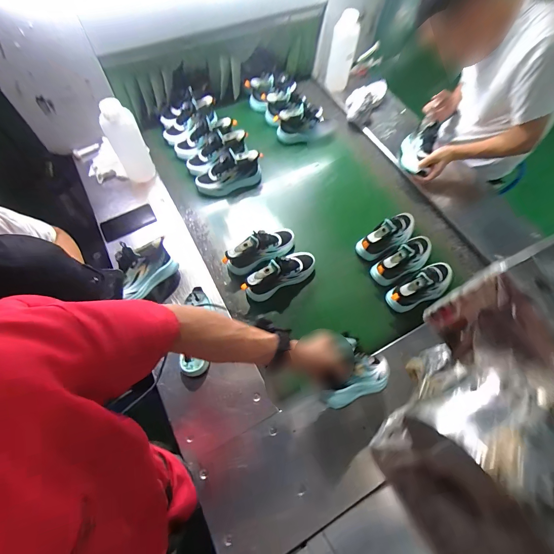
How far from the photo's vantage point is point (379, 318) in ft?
2.911

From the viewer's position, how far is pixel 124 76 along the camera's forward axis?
966mm

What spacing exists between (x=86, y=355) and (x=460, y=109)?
1.428 meters

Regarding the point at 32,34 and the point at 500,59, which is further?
the point at 500,59

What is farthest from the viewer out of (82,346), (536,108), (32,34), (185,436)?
(536,108)

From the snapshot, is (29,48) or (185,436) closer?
(185,436)

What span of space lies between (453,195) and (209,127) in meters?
0.943

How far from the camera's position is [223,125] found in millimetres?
1059

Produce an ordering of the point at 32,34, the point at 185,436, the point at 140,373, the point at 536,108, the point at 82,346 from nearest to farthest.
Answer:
1. the point at 82,346
2. the point at 140,373
3. the point at 185,436
4. the point at 32,34
5. the point at 536,108

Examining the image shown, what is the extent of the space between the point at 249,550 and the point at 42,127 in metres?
1.297

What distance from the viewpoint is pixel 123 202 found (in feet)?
3.255

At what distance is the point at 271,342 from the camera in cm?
49.3

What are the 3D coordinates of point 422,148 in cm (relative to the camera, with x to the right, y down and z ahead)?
(48.8, -43.0, 101.0)

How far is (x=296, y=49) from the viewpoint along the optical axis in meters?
1.184

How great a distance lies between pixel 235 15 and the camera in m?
0.948

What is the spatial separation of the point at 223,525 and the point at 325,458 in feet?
0.835

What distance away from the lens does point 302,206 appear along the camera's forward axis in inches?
44.45

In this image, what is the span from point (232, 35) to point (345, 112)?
483mm

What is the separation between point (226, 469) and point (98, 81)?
1.177m

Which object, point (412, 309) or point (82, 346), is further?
point (412, 309)

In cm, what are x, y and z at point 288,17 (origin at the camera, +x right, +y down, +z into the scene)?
(3.9, -88.7, 103.2)

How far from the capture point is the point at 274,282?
32.56 inches

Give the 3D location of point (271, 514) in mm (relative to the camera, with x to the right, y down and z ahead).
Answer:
(-11, 505, 640)
